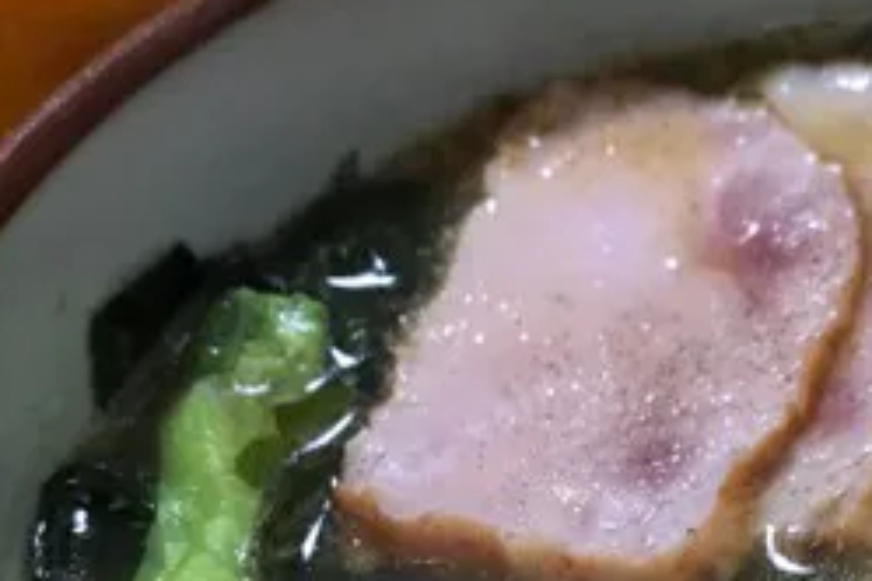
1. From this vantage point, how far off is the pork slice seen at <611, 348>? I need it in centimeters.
34.1 centimetres
